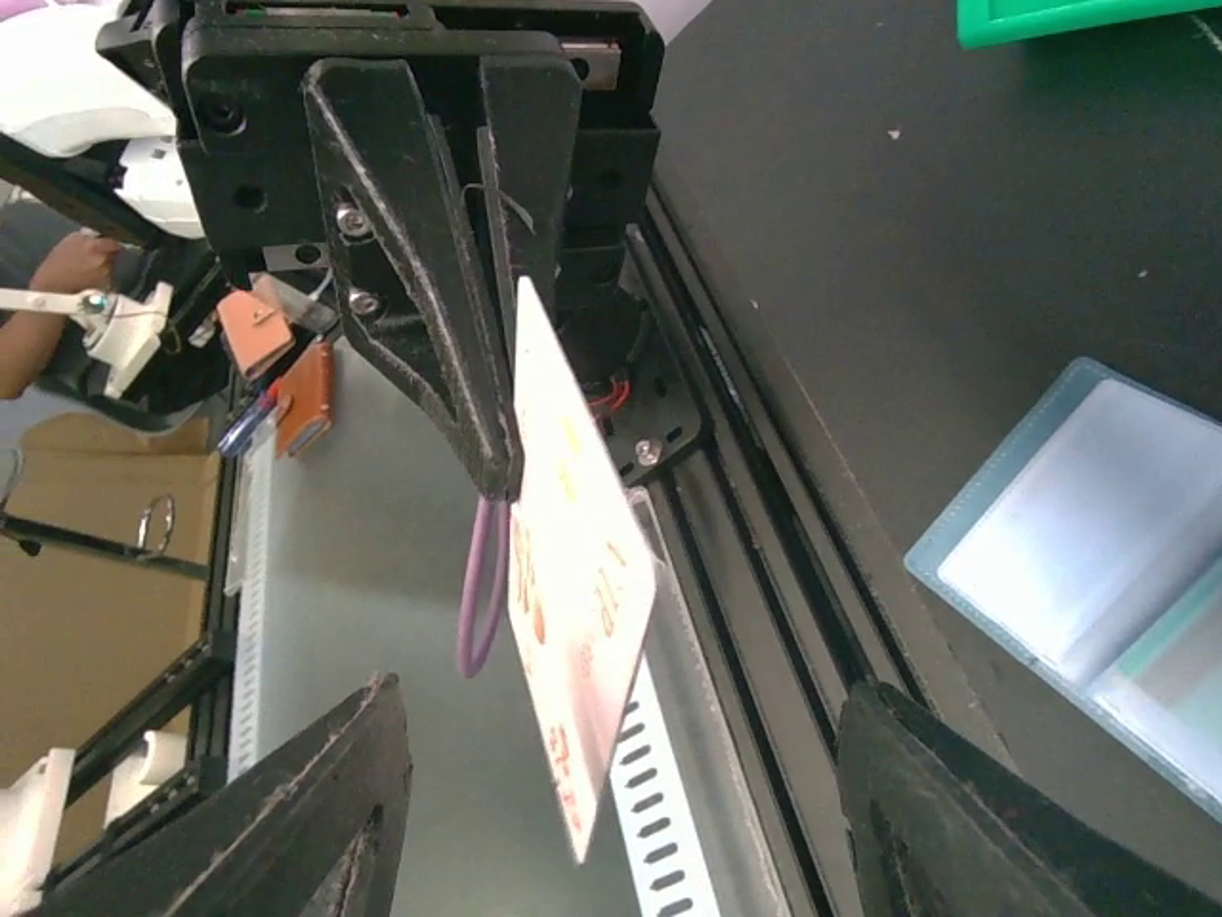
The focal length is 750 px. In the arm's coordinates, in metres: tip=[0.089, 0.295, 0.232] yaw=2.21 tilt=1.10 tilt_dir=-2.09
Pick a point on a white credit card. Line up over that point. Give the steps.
White credit card: at (583, 583)
Where the gripper would land: (625, 721)
Offset right in the image: about -0.001 m
Offset up in the image: about 0.016 m
Image right, in the arm's axes = (cos(yaw), sin(yaw)) = (cos(2.21), sin(2.21)) = (-0.597, 0.803)
Image up, in the arm's axes = (-sin(yaw), cos(yaw)) = (-0.803, -0.597)
Move = offset right * image right + offset up * image up = -0.001 * (-0.597, 0.803) + 0.016 * (-0.803, -0.597) = (-0.012, -0.010) m
Target = tip + move = (0.089, 0.295) + (-0.012, -0.010) = (0.077, 0.285) m
Distance to move = sqrt((-0.012)^2 + (-0.010)^2) = 0.016 m
Lined up to begin with (within 0.02 m)? 0.016 < 0.02, so yes
